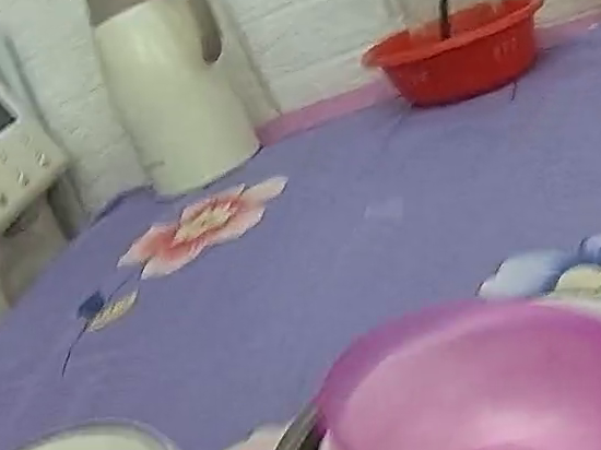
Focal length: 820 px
<question>Would you say the pink bowl or the red basket at 485,55 is farther from the camera?</question>
<answer>the red basket</answer>
<question>In the real world, how long is the red basket at 485,55 (cm)?</question>
<answer>Roughly 14.6 cm.</answer>
<question>Distance from the pink bowl at 479,419 to the red basket at 485,55 (cm)?</question>
<answer>About 51.6 cm, straight-line.</answer>
